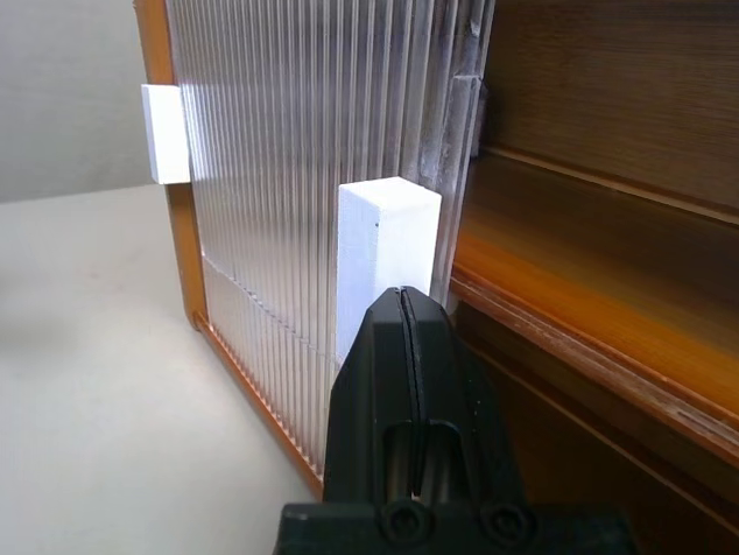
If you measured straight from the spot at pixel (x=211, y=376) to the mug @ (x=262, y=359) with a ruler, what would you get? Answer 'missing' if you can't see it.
missing

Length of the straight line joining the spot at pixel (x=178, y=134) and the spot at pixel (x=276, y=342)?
Somewhere around 12.3 centimeters.

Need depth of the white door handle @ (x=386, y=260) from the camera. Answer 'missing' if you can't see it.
I'd estimate 10.4 centimeters.

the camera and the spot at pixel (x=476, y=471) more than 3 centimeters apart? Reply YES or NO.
YES.

